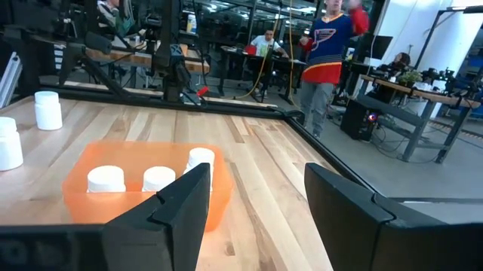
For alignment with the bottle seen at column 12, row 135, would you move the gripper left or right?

left

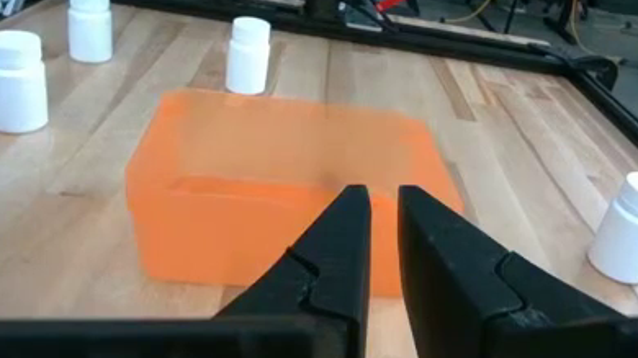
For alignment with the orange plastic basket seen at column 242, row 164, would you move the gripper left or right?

left

